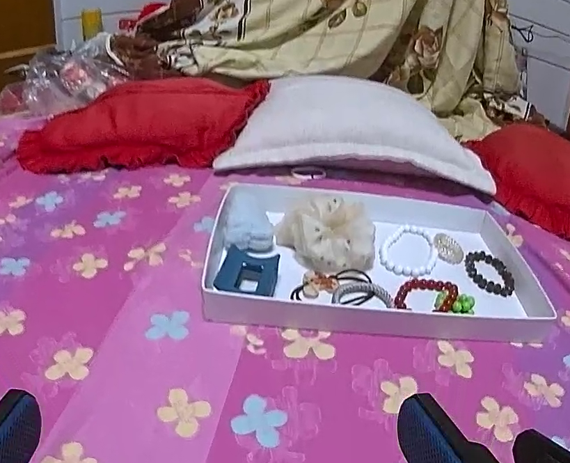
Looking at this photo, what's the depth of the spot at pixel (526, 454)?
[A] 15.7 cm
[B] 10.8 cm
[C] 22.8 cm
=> [A]
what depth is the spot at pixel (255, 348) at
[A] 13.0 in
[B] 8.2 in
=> [A]
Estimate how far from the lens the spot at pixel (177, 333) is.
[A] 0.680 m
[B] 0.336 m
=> [B]
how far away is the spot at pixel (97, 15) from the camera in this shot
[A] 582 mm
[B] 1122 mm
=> [B]
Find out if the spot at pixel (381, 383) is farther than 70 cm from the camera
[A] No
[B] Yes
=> [A]
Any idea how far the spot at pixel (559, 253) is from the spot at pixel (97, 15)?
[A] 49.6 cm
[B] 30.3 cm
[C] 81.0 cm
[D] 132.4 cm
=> [D]
